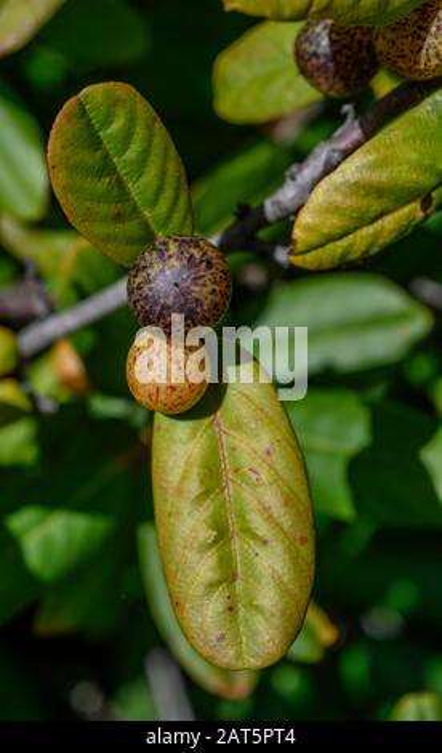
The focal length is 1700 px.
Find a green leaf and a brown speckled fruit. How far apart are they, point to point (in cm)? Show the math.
Green leaf: at (236, 524), depth ≈ 19.0 cm
Brown speckled fruit: at (180, 284), depth ≈ 17.6 cm
Difference in the image plane ≈ 2.7 cm
Depth difference = 19.0 − 17.6 = 1.4 cm
Straight-line distance = √(difference in the image plane² + depth difference²) = √(2.7² + 1.4²) = 3.0 cm
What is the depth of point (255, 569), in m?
0.189
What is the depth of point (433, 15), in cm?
17.6
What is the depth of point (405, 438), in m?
0.252
